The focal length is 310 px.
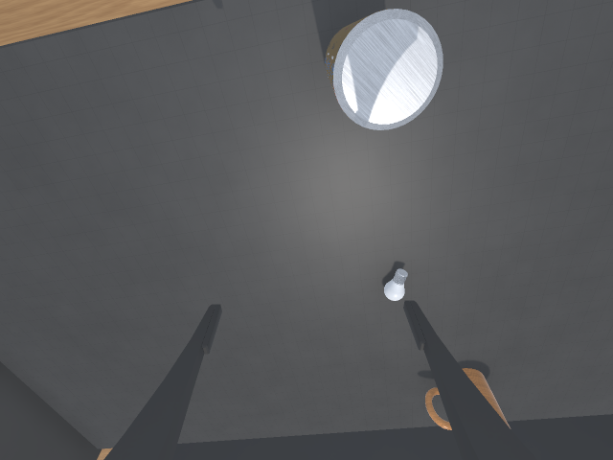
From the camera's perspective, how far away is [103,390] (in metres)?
0.530

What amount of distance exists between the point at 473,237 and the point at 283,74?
0.269 m

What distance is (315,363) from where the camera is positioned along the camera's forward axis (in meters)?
0.479

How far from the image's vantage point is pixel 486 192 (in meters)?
0.322

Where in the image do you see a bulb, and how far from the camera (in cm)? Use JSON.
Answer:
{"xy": [396, 286], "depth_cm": 36.7}

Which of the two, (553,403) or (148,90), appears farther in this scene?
(553,403)

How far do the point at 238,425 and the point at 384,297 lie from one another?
1.332ft

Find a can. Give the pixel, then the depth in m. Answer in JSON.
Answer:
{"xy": [385, 68], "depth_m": 0.145}

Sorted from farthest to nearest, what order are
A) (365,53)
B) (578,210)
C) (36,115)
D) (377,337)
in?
(377,337)
(578,210)
(36,115)
(365,53)

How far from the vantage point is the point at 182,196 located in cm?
33.2

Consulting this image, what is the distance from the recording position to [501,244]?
35.6 cm

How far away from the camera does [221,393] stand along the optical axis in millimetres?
527

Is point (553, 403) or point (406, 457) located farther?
point (406, 457)

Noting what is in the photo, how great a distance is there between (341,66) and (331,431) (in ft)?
2.103

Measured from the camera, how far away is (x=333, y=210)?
337 mm

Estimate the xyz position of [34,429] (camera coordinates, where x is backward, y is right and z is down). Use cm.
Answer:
(-52.8, -46.9, 34.4)

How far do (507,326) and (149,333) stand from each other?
0.510m

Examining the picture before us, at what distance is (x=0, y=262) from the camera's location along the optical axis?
38.5 centimetres

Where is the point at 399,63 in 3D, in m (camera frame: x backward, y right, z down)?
(-0.144, 0.044, -0.078)
